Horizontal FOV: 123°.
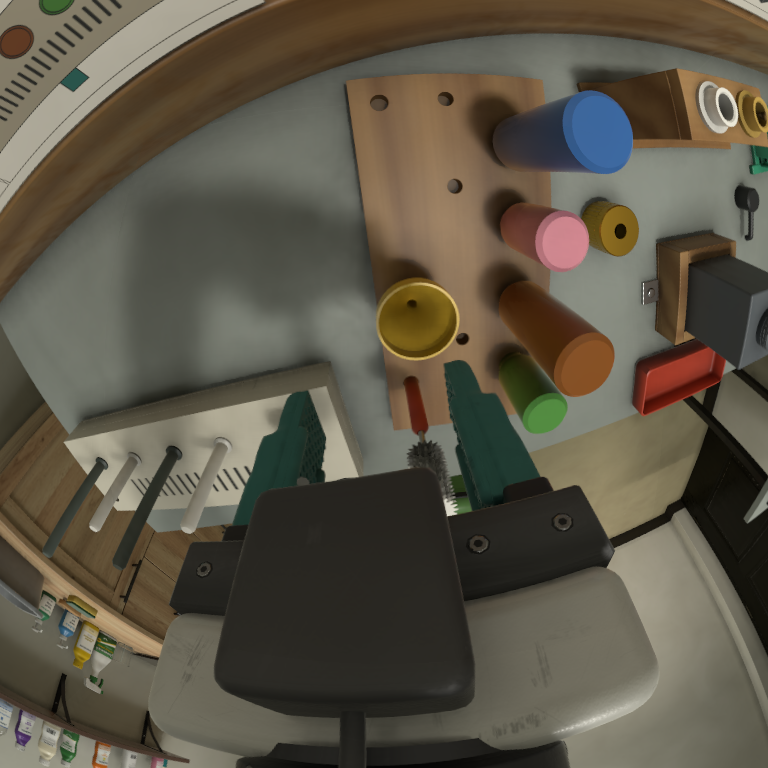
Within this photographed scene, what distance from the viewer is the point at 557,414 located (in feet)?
0.759

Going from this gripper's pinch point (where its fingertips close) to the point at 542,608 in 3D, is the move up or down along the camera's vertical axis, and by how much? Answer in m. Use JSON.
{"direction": "down", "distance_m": 0.029}

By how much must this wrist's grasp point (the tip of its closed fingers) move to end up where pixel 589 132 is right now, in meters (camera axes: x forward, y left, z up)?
(-0.051, -0.088, 0.115)

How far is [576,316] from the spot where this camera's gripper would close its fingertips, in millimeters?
122

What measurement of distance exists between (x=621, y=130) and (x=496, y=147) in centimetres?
9.7

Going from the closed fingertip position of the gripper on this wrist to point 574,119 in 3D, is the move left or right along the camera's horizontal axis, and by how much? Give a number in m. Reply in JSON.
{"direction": "right", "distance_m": 0.080}

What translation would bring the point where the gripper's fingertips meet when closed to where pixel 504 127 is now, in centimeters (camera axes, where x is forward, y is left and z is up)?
(1.0, -7.4, 16.4)

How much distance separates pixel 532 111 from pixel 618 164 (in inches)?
2.22

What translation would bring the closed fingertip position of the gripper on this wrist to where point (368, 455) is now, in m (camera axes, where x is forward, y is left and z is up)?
(0.209, 0.015, -0.066)

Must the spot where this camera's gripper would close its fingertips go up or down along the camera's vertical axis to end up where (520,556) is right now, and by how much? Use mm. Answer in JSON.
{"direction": "down", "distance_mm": 24}

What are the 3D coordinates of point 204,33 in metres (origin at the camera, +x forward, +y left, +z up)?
(0.084, 0.076, 0.149)

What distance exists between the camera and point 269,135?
0.206 meters

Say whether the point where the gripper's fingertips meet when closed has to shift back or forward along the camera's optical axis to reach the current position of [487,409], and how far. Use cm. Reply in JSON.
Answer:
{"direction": "back", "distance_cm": 4.4}

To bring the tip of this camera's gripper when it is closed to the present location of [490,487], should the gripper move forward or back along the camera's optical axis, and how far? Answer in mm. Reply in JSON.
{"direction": "back", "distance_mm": 71}

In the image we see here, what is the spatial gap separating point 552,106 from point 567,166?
30 mm

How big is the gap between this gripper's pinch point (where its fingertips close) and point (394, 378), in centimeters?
14.1

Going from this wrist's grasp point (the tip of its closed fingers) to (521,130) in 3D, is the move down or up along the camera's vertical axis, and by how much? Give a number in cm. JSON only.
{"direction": "up", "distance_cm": 14.3}

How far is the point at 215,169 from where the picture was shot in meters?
0.215

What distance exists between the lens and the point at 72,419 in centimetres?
33.1

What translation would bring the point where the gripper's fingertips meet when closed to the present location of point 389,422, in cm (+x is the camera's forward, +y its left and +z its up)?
(18.7, -0.7, -2.9)
